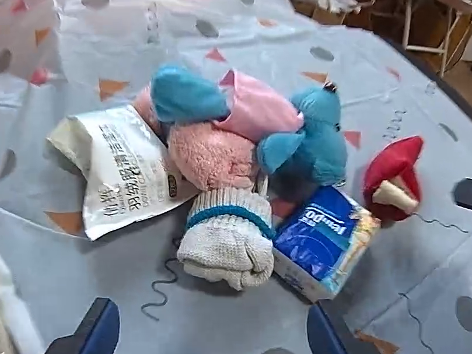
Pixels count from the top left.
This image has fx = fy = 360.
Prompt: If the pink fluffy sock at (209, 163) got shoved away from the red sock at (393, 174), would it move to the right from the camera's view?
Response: no

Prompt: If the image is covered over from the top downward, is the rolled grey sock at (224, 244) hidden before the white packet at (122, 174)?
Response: no

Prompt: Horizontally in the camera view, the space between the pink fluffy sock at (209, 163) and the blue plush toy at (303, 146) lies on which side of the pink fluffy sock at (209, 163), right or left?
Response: right

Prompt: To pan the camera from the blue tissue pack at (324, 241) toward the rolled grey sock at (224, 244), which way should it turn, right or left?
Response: left

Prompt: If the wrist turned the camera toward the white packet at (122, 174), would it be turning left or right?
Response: left

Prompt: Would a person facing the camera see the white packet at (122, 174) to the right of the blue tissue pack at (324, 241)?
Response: yes

